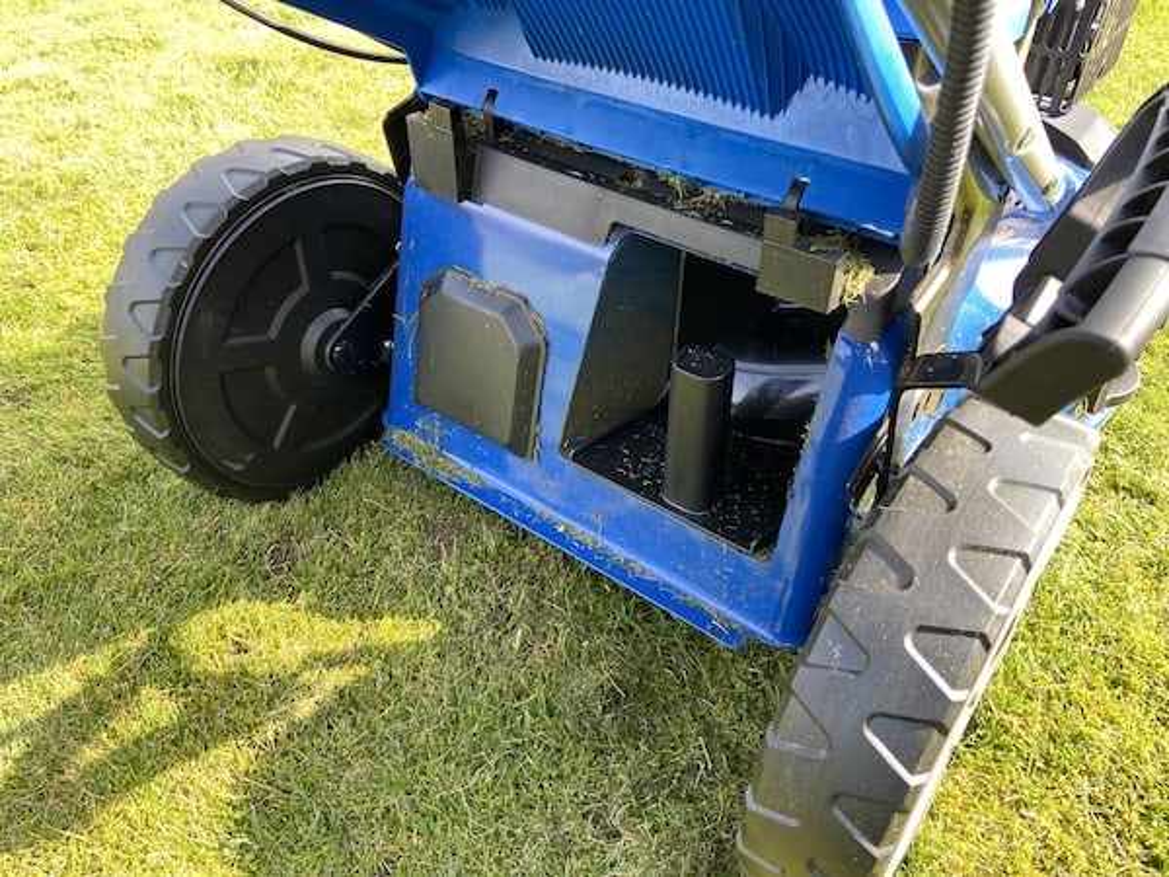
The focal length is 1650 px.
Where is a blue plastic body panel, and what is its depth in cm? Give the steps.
Pixel: (603, 505)
Opposite edges: (398, 324), (848, 517)
Span in the image = sqrt((848 - 398)**2 + (517 - 324)**2) = 490 px
Physical span ~ 36.0 cm
Depth = focal length * physical span / span in the image = 1650 * 36.0 / 490 = 121.2 cm
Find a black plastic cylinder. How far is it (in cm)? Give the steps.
Pixel: (698, 427)
Opposite edges: (690, 513), (704, 349)
Span in the image = sqrt((704 - 690)**2 + (513 - 349)**2) = 165 px
Physical span ~ 11.6 cm
Depth = focal length * physical span / span in the image = 1650 * 11.6 / 165 = 116.0 cm
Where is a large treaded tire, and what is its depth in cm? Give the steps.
Pixel: (250, 316)
Opposite edges: (203, 484), (301, 141)
Span in the image = sqrt((301 - 203)**2 + (484 - 141)**2) = 357 px
Physical span ~ 27.5 cm
Depth = focal length * physical span / span in the image = 1650 * 27.5 / 357 = 127.1 cm
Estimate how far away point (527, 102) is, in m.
1.17
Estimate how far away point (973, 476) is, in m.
0.99
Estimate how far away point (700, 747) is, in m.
1.19
